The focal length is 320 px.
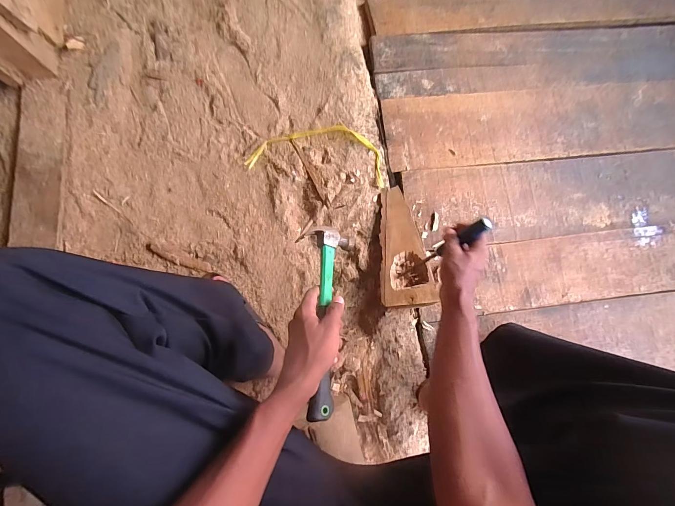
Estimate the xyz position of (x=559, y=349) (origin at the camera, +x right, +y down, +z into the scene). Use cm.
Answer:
(31.0, 13.5, 45.3)

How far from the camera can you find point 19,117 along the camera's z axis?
2.355 feet

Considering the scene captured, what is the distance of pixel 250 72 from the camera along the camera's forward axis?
0.79m

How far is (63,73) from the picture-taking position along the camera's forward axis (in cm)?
73.9

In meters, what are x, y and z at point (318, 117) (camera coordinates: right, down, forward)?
(-0.044, -0.319, 0.766)

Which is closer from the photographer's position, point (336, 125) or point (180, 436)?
point (180, 436)

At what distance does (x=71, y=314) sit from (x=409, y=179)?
0.64 m

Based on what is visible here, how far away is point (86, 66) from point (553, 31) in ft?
3.75

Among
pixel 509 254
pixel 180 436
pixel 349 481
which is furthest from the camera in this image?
pixel 509 254

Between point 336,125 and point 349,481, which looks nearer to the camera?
point 349,481

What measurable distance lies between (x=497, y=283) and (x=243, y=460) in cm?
61.2

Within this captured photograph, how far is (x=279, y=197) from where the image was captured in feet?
2.42

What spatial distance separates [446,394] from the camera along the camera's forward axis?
14.09 inches

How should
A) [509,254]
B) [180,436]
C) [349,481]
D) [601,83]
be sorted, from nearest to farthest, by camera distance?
[180,436]
[349,481]
[509,254]
[601,83]

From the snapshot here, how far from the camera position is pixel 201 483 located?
0.30m

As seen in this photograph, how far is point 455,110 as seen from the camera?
0.78 metres

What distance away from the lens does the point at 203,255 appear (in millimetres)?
708

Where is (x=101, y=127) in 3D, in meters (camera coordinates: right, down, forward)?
(-0.539, -0.288, 0.742)

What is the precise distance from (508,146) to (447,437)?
688 millimetres

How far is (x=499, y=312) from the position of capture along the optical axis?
2.288 feet

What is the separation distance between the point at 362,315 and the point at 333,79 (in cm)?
56.2

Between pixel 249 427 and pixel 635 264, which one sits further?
pixel 635 264

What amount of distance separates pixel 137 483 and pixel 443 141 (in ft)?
2.60
